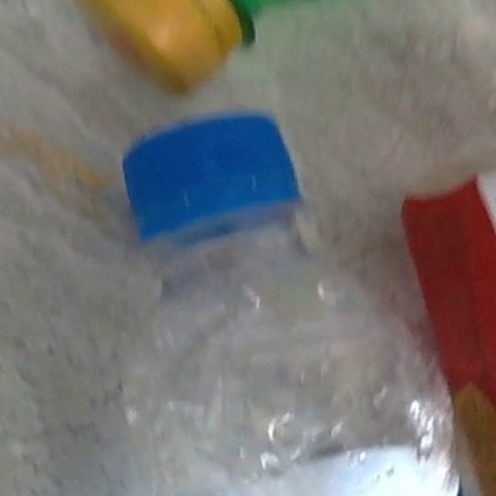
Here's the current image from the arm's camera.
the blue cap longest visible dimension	3 cm
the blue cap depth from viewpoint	11 cm
